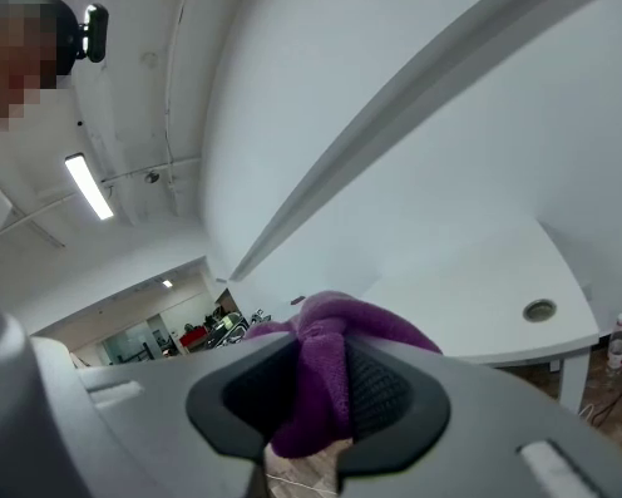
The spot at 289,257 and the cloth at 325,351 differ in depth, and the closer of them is the cloth at 325,351.
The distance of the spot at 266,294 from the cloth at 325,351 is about 2.53 metres.
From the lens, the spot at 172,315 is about 4.93 metres away.
